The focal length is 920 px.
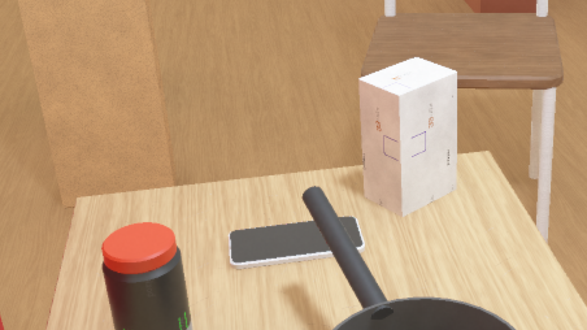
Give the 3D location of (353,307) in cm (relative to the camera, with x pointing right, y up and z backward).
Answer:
(6.1, -14.4, -93.1)

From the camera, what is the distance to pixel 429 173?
1077 mm

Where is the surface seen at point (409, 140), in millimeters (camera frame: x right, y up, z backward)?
(132, 27, -1036)

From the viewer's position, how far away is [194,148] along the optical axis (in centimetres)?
275.6

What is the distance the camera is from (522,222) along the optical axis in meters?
1.042

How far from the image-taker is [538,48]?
2037 millimetres

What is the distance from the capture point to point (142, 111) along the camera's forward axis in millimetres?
2387

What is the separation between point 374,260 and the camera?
1.001 meters

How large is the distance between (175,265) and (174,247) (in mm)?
16

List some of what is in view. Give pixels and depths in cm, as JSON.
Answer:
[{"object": "box", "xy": [409, 134], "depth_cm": 103.2}, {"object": "jar", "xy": [149, 305], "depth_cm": 79.7}, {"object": "phone", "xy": [285, 243], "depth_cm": 103.1}]

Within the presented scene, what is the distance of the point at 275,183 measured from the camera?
1.171 m

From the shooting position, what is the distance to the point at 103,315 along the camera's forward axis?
3.142ft

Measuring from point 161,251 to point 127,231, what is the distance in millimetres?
48
